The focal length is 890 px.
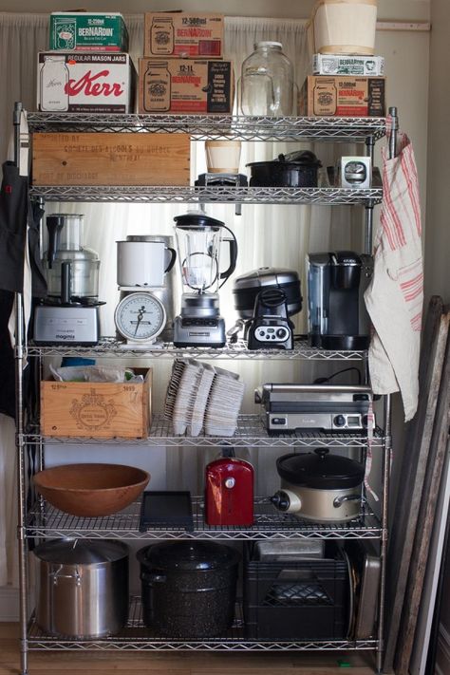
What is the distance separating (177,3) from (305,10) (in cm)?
50

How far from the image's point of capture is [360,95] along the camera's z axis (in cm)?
307

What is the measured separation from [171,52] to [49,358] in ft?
4.15

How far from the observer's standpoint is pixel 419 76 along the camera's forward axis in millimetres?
3486

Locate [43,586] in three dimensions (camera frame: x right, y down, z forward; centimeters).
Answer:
(-66, 90, 323)

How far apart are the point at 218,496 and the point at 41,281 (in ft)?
3.21

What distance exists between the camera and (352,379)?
3596 mm

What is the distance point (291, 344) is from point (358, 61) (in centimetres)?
100

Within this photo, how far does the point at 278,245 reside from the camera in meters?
3.52

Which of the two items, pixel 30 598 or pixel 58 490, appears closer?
pixel 58 490

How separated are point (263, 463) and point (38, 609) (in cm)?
101

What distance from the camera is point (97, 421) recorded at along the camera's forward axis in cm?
306

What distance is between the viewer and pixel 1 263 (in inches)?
118

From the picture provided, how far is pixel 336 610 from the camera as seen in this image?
318cm

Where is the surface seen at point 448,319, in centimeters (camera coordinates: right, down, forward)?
(77, -6, 307)

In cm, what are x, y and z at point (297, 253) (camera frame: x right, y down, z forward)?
(29, -33, 352)

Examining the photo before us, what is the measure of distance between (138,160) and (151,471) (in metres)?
1.25

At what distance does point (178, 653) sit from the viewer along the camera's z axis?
3328 mm

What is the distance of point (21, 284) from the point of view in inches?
118
